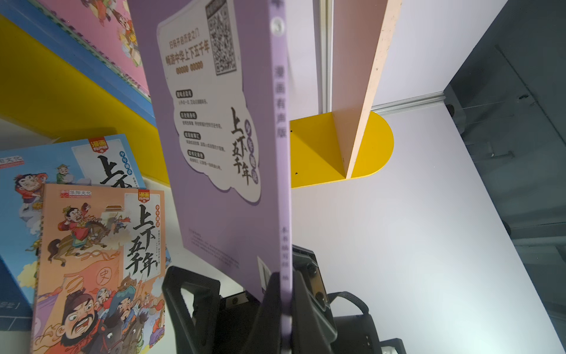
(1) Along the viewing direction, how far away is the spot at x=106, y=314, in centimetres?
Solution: 25.6 cm
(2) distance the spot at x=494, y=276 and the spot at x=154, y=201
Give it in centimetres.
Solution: 101.5 cm
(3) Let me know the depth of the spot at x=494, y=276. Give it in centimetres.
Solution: 65.3 cm
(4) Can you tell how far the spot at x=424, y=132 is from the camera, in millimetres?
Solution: 857 mm
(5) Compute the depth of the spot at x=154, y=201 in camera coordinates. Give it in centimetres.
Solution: 35.3 cm
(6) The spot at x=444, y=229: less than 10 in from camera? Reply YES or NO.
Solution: NO
